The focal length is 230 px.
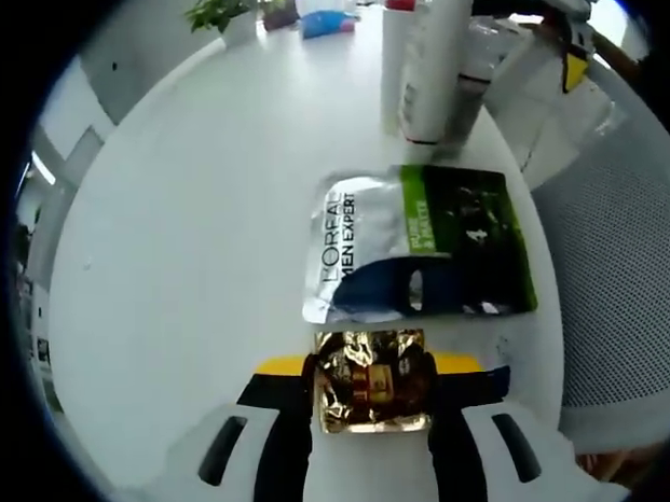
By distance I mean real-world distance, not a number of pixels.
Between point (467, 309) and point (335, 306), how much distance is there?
0.080 m

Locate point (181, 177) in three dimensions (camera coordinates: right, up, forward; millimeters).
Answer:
(-174, 82, 205)

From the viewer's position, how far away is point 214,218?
172 mm

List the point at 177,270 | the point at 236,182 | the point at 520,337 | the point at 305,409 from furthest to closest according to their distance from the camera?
the point at 236,182 > the point at 177,270 > the point at 520,337 > the point at 305,409

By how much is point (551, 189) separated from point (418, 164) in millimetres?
176

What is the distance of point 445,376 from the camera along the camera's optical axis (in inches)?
2.83

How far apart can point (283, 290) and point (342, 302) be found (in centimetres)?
3.9

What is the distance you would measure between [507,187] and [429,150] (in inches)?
3.23

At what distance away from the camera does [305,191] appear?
0.168 meters

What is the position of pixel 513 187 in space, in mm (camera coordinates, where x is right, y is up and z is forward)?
(152, 57, 149)

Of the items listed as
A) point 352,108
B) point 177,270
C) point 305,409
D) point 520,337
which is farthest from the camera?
point 352,108

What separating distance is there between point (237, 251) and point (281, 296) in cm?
4.9

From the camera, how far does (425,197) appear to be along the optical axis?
0.150 metres

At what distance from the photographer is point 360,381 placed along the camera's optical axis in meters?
0.111

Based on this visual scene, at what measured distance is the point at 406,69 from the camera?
9.6 cm

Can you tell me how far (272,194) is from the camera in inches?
6.75

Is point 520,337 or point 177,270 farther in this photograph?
point 177,270

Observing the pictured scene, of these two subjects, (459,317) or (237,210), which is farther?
(237,210)

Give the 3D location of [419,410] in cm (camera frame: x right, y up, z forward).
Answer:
(4.3, -8.6, 9.5)

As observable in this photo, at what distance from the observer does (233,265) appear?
15.3cm

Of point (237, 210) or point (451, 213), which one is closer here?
point (451, 213)

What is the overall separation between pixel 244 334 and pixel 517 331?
0.180 meters

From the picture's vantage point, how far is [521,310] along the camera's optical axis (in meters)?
0.111
